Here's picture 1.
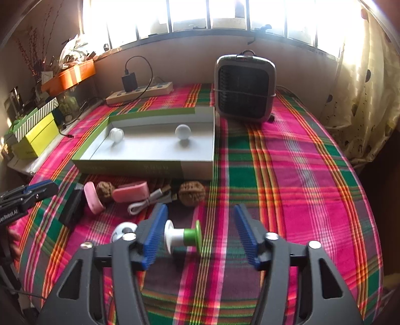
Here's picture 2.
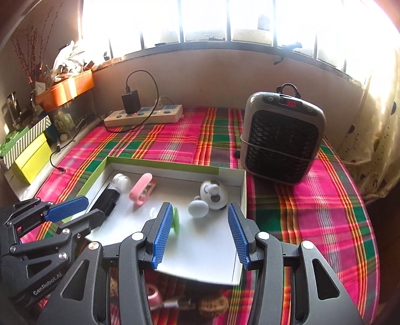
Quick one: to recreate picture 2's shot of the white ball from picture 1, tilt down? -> no
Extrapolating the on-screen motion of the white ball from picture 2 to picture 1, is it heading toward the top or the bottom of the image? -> the top
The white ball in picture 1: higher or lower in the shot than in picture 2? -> higher
